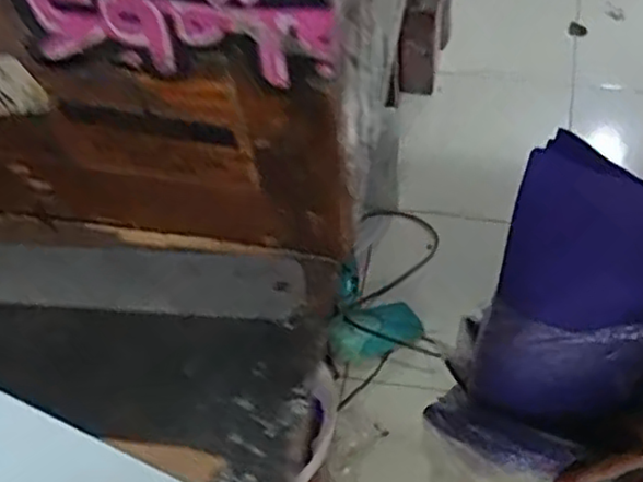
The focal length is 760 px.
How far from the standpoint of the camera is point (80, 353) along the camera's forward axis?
0.32m

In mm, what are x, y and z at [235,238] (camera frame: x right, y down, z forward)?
(-37, 0, 336)

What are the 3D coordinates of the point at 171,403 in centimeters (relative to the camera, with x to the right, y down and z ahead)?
(-6.0, 6.6, 30.2)

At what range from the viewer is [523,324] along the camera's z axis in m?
0.57

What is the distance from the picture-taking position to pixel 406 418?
1.05 metres

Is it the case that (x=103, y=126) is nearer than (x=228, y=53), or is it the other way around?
(x=228, y=53)

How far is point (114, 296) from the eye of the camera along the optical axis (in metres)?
0.33

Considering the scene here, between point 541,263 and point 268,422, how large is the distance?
29.5 cm

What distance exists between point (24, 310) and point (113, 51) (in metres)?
0.14

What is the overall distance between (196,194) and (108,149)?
0.122 ft

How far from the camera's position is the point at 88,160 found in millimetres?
304

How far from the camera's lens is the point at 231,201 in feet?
1.02

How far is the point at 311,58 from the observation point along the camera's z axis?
0.23 meters

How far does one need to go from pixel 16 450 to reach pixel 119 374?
0.05 metres

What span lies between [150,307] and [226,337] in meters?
0.04

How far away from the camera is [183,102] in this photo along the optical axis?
0.852 feet

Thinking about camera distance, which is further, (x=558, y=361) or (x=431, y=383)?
(x=431, y=383)

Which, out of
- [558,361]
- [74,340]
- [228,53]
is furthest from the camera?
[558,361]

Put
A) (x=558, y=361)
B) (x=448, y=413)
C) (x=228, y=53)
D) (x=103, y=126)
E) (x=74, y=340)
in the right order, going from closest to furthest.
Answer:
(x=228, y=53)
(x=103, y=126)
(x=74, y=340)
(x=558, y=361)
(x=448, y=413)

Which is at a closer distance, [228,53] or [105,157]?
[228,53]

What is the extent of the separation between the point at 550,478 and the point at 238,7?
54.9 cm

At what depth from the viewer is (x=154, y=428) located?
29.6 cm

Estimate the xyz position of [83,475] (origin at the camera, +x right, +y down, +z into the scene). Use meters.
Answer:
(-0.090, 0.090, 0.285)
